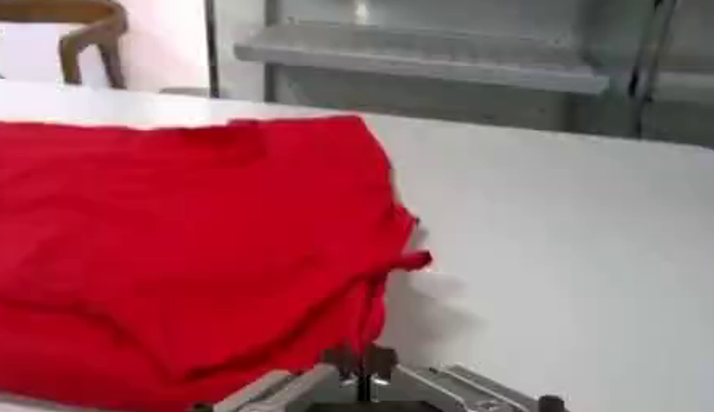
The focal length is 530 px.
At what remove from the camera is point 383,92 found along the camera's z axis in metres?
1.680

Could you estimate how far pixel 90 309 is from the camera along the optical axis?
0.272 metres

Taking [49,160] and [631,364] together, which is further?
[49,160]

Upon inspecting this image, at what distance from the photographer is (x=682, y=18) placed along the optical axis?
1122 millimetres

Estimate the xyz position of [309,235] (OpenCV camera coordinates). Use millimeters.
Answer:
(-31, 20, 350)

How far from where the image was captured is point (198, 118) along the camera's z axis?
0.602 metres

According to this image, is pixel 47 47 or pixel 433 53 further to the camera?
pixel 47 47

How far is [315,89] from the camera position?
171.2 cm

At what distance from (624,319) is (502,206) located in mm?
150

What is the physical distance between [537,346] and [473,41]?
54.86 inches

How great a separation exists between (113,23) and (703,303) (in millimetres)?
1685

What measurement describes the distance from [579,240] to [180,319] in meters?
0.286

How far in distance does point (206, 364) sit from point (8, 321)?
11.5cm

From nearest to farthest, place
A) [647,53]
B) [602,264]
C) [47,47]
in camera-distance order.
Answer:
[602,264]
[647,53]
[47,47]

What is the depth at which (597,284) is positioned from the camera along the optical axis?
34.2 centimetres

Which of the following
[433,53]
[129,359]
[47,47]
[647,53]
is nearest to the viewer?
[129,359]

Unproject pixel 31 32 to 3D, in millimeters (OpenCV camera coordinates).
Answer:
(-1208, -638, 1980)

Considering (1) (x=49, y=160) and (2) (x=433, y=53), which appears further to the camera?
(2) (x=433, y=53)

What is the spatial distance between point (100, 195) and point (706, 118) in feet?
4.165

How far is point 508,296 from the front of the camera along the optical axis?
323 mm

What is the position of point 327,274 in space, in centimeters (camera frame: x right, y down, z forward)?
(-1.7, 4.0, 30.6)

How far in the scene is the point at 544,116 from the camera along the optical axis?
5.327 feet

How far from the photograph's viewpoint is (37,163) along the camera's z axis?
0.423 metres
